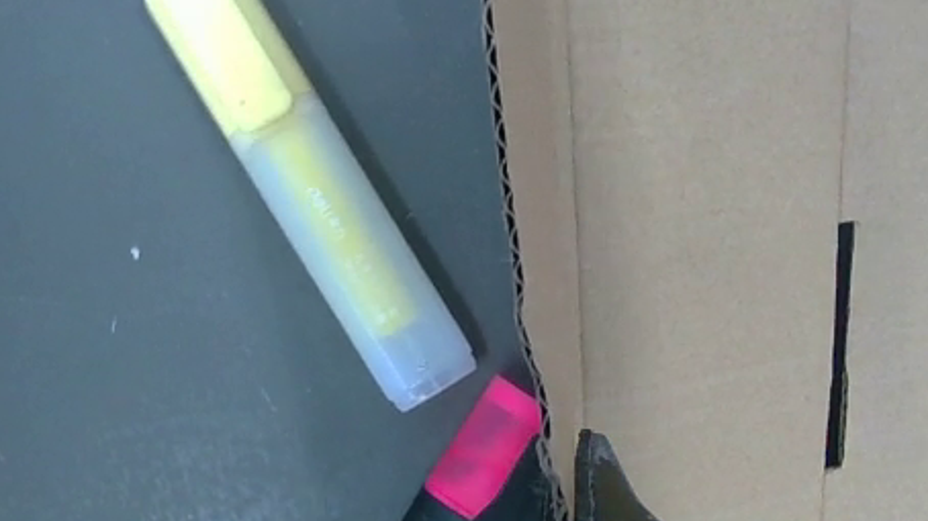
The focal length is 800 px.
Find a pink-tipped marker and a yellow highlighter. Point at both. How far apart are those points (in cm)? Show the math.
Pink-tipped marker: pixel (481, 442), depth ≈ 19.0 cm
Yellow highlighter: pixel (313, 188), depth ≈ 18.8 cm
Gap across the image ≈ 7.2 cm
Depth gap = 19.0 - 18.8 = 0.2 cm
Straight-line distance = √(gap across the image² + depth gap²) = √(7.2² + 0.2²) = 7.2 cm
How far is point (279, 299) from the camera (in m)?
0.198
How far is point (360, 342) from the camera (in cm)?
18.9
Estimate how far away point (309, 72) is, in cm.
19.9
